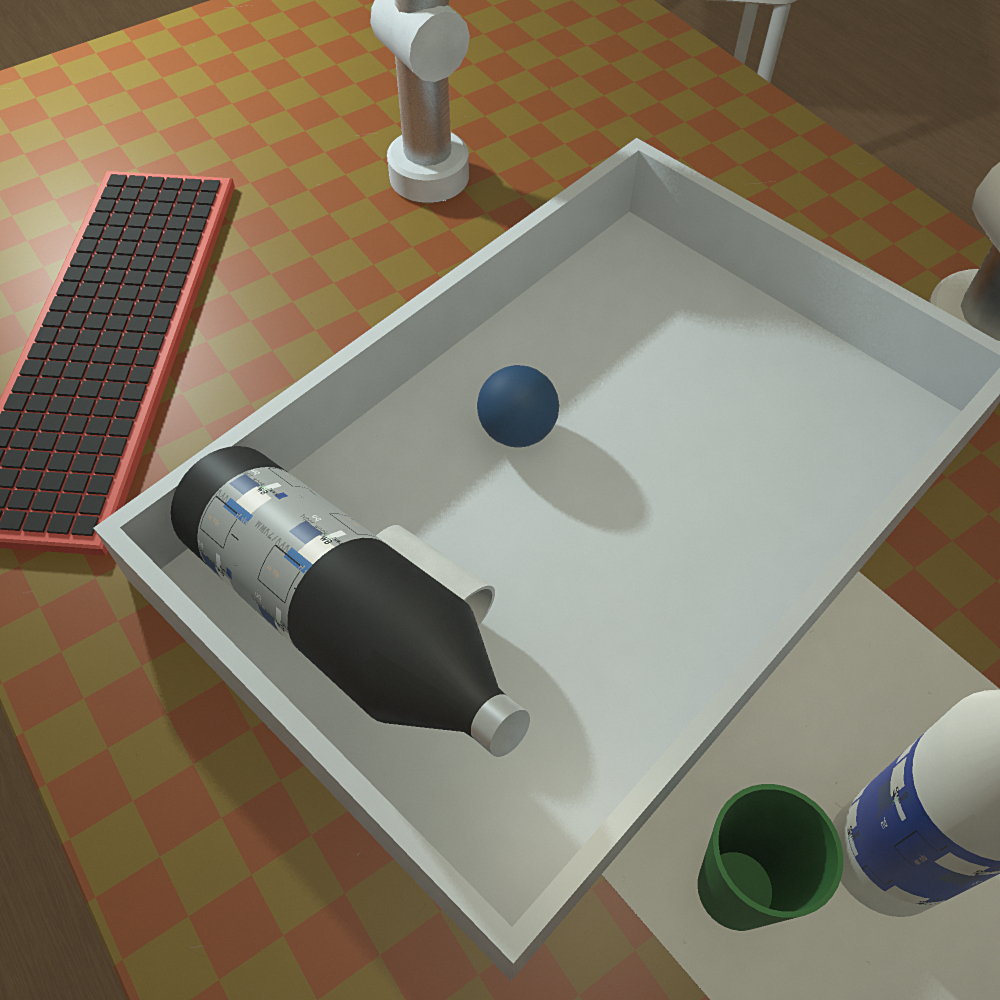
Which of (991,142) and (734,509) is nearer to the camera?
(734,509)

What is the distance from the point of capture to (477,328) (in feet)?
2.860

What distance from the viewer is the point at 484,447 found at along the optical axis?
0.798 metres

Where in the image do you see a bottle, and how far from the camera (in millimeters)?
[344, 598], 565 millimeters

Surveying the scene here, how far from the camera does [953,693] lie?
2.248 feet

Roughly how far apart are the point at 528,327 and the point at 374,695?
1.422 ft

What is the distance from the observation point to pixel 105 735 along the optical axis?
2.179 feet

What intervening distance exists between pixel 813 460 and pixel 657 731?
276 mm

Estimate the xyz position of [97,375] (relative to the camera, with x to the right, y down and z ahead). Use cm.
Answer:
(-34.4, -10.6, 82.0)

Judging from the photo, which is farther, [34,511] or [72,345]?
[72,345]

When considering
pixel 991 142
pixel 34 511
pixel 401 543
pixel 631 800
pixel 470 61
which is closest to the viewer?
pixel 631 800

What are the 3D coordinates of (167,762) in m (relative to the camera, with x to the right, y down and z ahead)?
(-0.227, 0.179, 0.654)

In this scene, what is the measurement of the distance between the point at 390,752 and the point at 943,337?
1.812 ft

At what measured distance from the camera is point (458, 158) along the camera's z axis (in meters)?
0.953

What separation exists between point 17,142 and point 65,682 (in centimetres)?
64.0

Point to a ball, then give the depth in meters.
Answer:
(518, 406), 0.747 meters

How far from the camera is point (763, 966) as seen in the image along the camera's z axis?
0.587 metres

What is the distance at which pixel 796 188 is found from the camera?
986mm

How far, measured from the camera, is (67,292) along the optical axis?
873 mm
